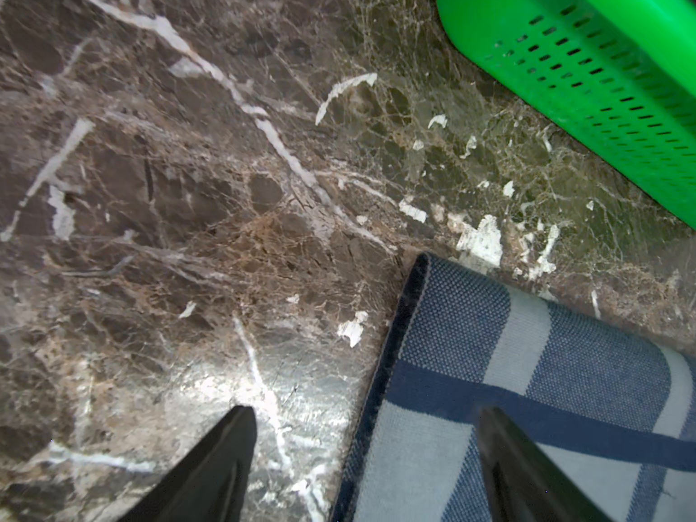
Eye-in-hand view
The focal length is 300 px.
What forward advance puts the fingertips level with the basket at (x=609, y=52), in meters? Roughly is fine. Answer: Approximately 0.07 m.
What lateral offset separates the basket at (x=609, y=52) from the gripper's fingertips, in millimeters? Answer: 94 mm right.
